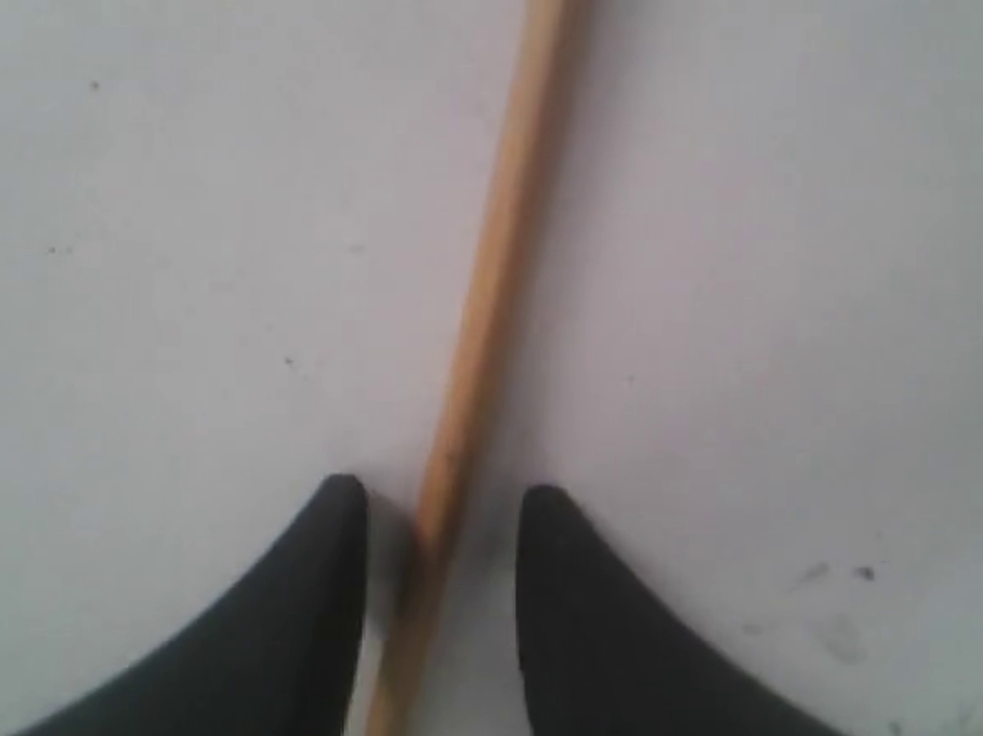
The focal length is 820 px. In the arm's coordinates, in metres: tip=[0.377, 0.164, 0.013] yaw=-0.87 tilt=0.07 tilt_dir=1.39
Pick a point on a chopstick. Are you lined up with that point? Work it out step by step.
Chopstick: pixel (491, 301)
Spot straight below the gripper: (444, 560)
Gap right in the image ≈ 0.006 m
Gap up in the image ≈ 0.041 m
Image right, in the arm's axes = (cos(yaw), sin(yaw)) = (cos(-0.87), sin(-0.87)) = (0.645, -0.764)
Image up, in the arm's axes = (-sin(yaw), cos(yaw)) = (0.764, 0.645)
Move = gap right * image right + gap up * image up = 0.006 * (0.645, -0.764) + 0.041 * (0.764, 0.645) = (0.035, 0.022) m
New position = tip + move = (0.377, 0.164) + (0.035, 0.022) = (0.412, 0.186) m
Length of the move = sqrt(0.035^2 + 0.022^2) = 0.041 m
Lined up (within 0.02 m)? 0.041 >= 0.02, so no
